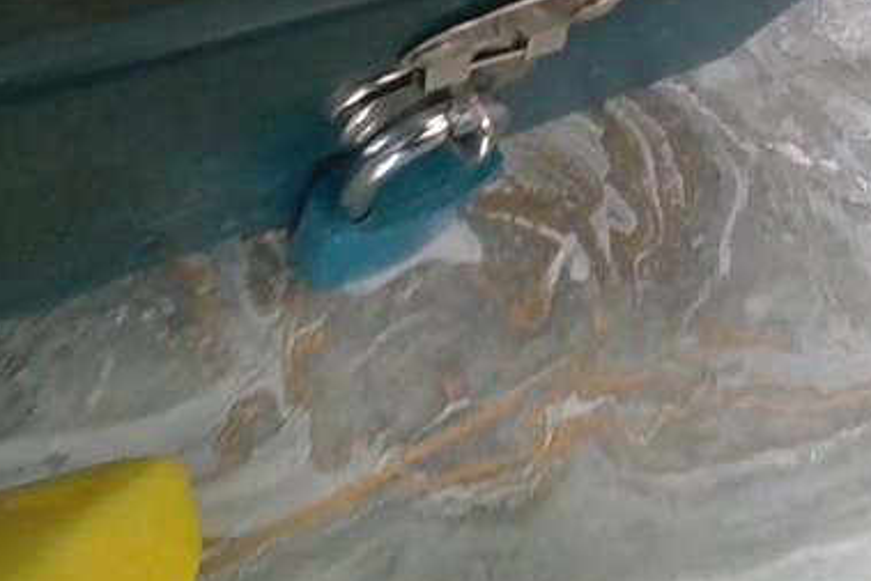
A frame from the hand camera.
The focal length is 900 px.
Tell me the end-effector-frame translation to the metal hasp at pixel 502,37. A rough figure will do. Reply in plain English. -> The displacement from the fingertips to the metal hasp at pixel 502,37 in the end-effector frame is 0 in to the left, 2 in up and 0 in forward.
Tell me the end-effector-frame translation to the small teal-bodied padlock at pixel 378,221. A rough figure will do. Reply in plain English. -> The displacement from the fingertips to the small teal-bodied padlock at pixel 378,221 in the end-effector frame is 1 in to the left, 1 in up and 1 in forward.
Relative to the TCP, is the blue starry-night box at pixel 111,182 off to the right? (Y/N) -> N
Homework: given the wrist camera view, must the robot's hand move up or down to point directly at the blue starry-night box at pixel 111,182? Reply in plain English. -> Going by the hand-eye camera, the hand must shift toward the blue starry-night box at pixel 111,182 up.
